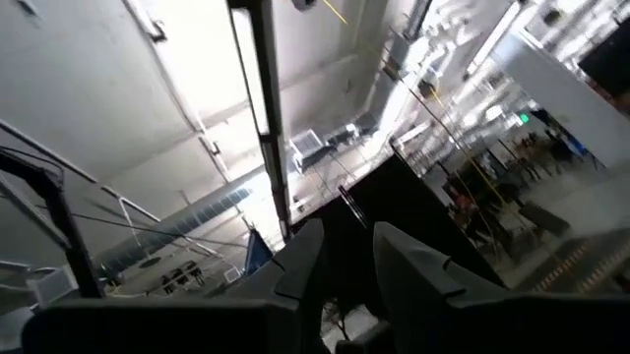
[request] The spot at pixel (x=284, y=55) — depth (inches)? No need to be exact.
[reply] It's roughly 117 inches from the lens.
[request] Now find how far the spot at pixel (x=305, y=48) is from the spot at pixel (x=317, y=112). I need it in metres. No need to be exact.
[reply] About 1.08 metres apart.
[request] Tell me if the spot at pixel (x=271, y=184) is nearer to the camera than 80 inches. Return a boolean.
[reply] False
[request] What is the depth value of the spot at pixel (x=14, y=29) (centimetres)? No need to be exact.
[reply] I'd say 160 centimetres.
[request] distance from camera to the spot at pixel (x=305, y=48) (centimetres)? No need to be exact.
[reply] Roughly 304 centimetres.
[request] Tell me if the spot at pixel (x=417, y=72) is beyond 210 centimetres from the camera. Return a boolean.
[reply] True
